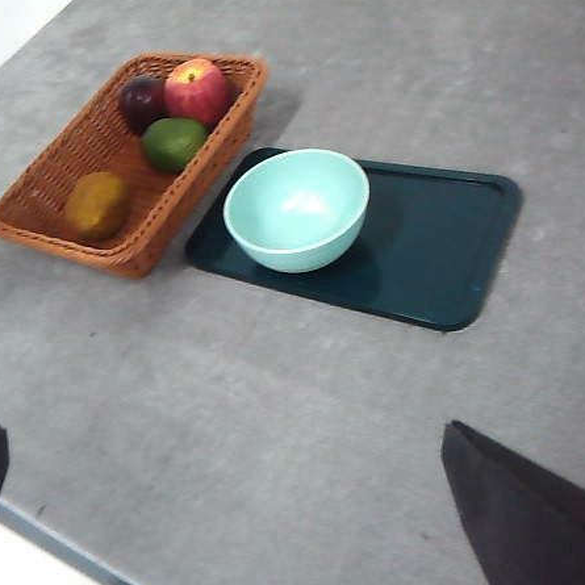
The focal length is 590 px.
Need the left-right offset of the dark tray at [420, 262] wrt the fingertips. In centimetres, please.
Right 16.0cm.
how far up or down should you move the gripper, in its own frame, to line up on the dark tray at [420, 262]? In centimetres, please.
Down 7.6cm.
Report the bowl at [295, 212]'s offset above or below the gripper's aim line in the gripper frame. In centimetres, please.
Down 5.0cm.
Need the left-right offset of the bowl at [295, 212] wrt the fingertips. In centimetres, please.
Right 6.4cm.
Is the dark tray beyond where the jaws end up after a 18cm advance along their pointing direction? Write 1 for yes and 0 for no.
1
